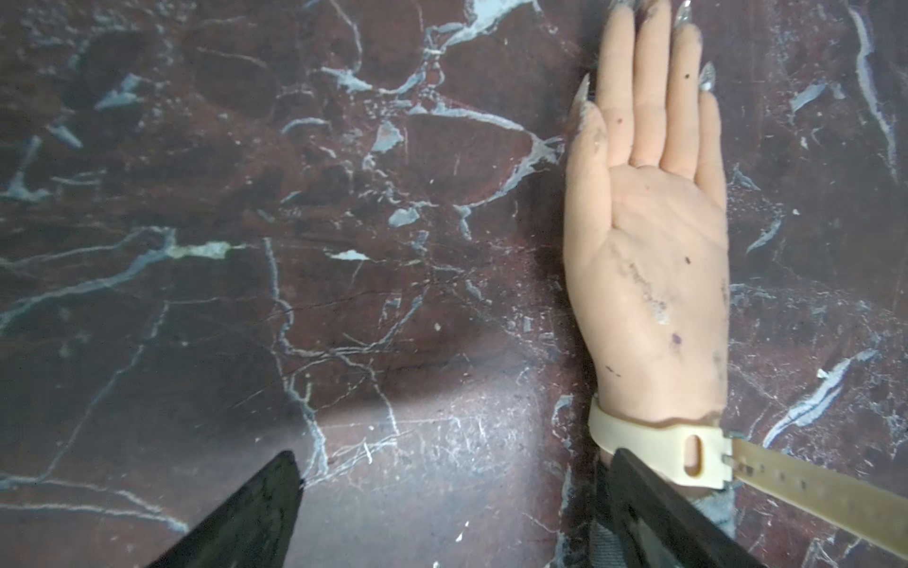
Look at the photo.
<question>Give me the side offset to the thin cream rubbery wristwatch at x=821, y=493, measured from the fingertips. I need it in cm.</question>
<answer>right 11.4 centimeters</answer>
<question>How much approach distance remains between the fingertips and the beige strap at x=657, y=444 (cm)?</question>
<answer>2.0 centimeters</answer>
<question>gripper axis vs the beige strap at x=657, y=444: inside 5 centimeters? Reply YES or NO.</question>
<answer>NO</answer>
